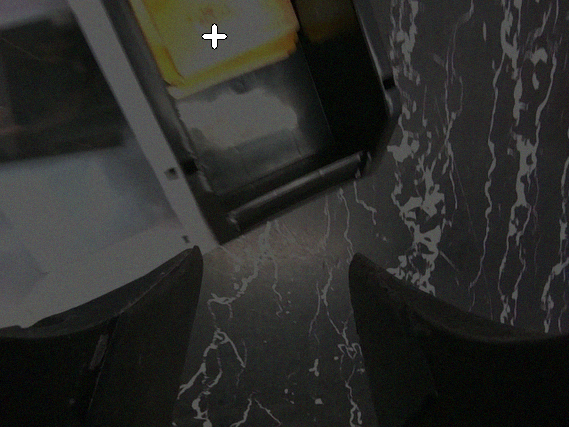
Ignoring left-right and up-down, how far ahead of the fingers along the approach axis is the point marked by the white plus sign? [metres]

0.143 meters

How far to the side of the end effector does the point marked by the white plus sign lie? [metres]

0.039 meters left

